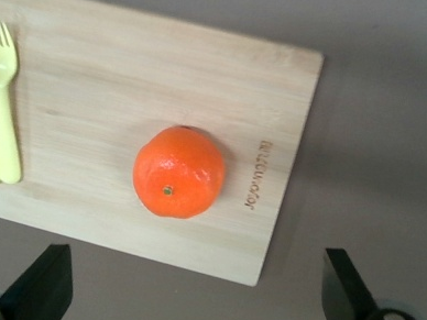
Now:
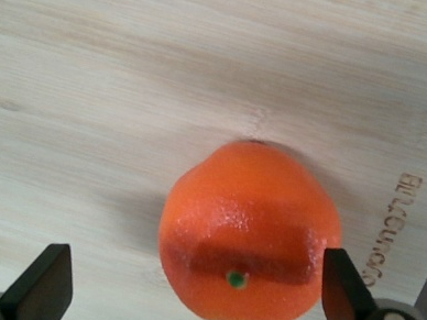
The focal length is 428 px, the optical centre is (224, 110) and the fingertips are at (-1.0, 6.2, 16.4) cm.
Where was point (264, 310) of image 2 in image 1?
[182, 207]
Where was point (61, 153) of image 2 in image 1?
[81, 137]
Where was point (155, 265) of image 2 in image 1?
[136, 197]
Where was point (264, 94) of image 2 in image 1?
[186, 101]
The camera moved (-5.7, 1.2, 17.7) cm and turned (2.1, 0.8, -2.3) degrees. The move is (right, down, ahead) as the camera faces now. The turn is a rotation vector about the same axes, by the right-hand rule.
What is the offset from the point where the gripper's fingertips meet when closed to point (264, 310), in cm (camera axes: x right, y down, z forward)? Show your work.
In image 1: (182, 207)
Lens distortion: small
With the camera's turn undone = (182, 207) rotated by (-2.1, -0.8, 2.3) degrees = (171, 222)
Shift in x = 171 - 264 = -93 px
Pixels from centre = 171 - 224 = -53 px
Depth = (focal length × move right - pixels from centre × move ahead) / shift = (428 × (-5.7) - (-53) × 17.7) / (-93) = (-2439.6 - (-938.1)) / (-93) = -1501.5 / (-93) = 16.1 cm
Right of the camera = (x - centre x) × depth / focal length = (264 - 224) × 16.1 / 428 = 1.5 cm
Down from the camera = (y - centre y) × depth / focal length = (310 - 110) × 16.1 / 428 = 7.5 cm
From the fingertips = (right, down, depth) - fingertips = (1.5, 7.5, 16.1) - (-1.0, 6.2, 16.4) = (2.5, 1.3, -0.3) cm
Would the fingertips close on that exact spot? maybe
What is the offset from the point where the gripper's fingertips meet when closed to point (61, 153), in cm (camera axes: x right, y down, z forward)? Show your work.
In image 1: (81, 137)
Lens distortion: small, but the shift is too small to rely on once the turn is undone
Depth by eye ≈ 21.5 cm
Right of the camera = (x - centre x) × depth / focal length = (61 - 224) × 21.5 / 428 = -8.2 cm
Down from the camera = (y - centre y) × depth / focal length = (153 - 110) × 21.5 / 428 = 2.2 cm
From the fingertips = (right, down, depth) - fingertips = (-8.2, 2.2, 21.5) - (-1.0, 6.2, 16.4) = (-7.2, -4.0, 5.1) cm
Would the fingertips close on that exact spot? no
